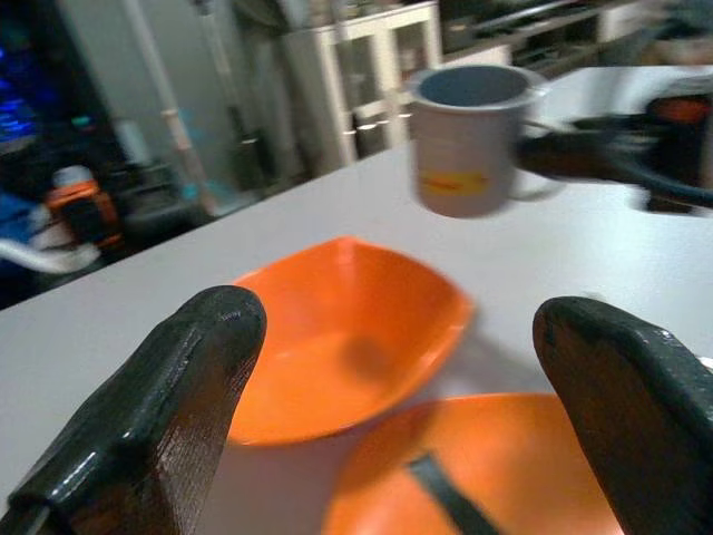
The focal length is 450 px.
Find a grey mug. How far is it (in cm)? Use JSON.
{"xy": [468, 137], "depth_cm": 26.5}
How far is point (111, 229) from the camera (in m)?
0.676
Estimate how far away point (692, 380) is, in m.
0.062
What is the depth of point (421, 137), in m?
0.285
